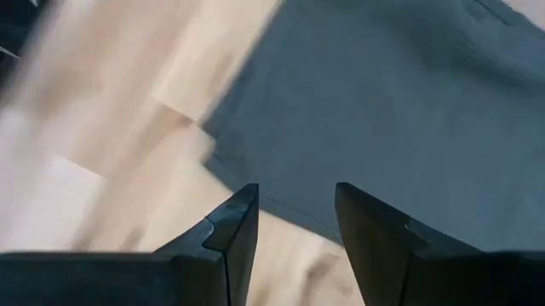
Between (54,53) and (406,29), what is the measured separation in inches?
10.99

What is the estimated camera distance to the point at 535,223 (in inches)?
8.94

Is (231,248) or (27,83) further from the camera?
(27,83)

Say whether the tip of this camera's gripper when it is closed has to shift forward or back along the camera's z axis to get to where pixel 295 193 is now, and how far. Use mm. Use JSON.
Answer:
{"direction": "forward", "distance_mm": 110}

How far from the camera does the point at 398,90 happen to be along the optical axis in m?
0.223

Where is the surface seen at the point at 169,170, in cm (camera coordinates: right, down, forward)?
(-8.0, 1.4, 21.5)

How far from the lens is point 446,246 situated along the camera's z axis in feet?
0.198

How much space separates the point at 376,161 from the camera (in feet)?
0.727

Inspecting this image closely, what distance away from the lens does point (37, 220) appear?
0.211 m

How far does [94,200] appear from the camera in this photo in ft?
0.697

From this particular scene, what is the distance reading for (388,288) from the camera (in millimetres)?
69

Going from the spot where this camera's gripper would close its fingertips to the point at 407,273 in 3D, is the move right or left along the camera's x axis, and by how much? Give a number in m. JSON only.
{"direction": "right", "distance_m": 0.020}

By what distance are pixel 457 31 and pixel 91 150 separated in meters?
0.308

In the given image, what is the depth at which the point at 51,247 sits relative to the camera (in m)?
0.212

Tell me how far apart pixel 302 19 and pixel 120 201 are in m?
0.203

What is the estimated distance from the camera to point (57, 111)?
0.691 feet

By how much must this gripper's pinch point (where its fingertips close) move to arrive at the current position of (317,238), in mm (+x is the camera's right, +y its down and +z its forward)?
(26, 50, 111)

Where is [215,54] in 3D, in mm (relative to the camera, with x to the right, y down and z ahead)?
(-45, -77, 217)

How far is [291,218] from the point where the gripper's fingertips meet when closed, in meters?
0.115

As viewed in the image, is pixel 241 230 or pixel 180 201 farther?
pixel 180 201

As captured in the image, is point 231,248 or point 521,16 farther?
point 521,16

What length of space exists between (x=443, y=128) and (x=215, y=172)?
0.188 m

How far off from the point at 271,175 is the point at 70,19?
0.198 meters

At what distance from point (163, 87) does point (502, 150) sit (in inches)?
11.06

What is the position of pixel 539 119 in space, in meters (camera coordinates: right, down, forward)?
(0.223, -0.027, 0.227)
